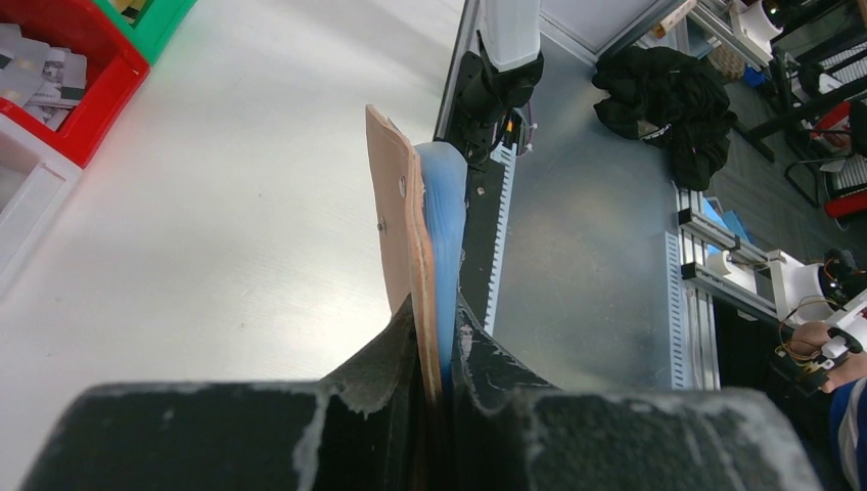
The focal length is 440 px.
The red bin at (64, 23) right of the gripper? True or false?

false

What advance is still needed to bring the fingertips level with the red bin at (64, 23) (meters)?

0.306 m

